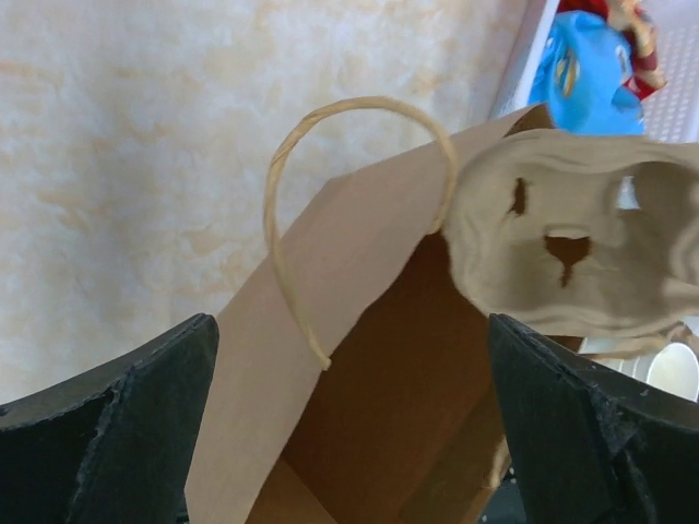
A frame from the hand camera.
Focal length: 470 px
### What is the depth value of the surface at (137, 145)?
About 0.440 m.

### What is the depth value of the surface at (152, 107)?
About 0.444 m.

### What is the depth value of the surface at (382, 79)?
About 0.535 m.

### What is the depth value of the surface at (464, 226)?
About 0.203 m.

